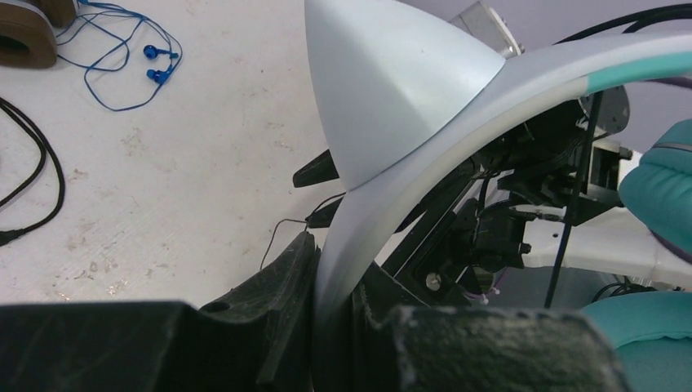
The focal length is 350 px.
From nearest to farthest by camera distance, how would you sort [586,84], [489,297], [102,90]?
[586,84] < [102,90] < [489,297]

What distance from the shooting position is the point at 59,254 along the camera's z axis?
1.238ft

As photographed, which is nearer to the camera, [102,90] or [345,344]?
[345,344]

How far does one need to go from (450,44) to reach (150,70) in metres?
0.47

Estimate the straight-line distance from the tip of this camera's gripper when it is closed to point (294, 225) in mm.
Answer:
355

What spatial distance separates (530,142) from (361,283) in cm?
23.0

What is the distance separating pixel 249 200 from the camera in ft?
1.56

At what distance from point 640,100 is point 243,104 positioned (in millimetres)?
615

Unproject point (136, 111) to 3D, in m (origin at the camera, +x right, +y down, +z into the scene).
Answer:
(-0.259, -0.111, 0.437)

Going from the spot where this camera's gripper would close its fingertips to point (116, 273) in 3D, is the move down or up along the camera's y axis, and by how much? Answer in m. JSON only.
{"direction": "down", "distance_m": 0.066}

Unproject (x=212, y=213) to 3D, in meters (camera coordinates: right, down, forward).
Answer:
(-0.169, 0.017, 0.454)

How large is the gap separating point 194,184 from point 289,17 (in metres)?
0.31

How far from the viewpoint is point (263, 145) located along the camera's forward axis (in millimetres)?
501

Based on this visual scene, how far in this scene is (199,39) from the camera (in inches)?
19.23

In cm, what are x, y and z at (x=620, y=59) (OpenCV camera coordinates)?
(5.7, -2.9, 7.1)

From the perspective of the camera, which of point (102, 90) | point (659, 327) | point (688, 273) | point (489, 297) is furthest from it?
point (489, 297)

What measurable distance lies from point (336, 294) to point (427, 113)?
0.05 m

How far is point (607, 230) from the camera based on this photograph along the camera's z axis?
418 mm

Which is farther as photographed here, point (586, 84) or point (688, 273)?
point (688, 273)

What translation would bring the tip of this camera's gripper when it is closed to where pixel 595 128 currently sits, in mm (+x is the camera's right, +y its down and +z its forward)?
(169, -64, 78)

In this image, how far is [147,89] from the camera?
44.7 cm

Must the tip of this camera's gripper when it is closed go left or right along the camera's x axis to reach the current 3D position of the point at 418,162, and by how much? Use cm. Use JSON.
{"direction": "right", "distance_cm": 2.1}

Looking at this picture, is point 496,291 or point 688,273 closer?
point 688,273

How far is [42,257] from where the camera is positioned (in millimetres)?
371

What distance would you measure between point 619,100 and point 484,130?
0.22m

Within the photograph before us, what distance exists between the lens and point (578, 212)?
0.31 meters

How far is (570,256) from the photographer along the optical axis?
1.415ft
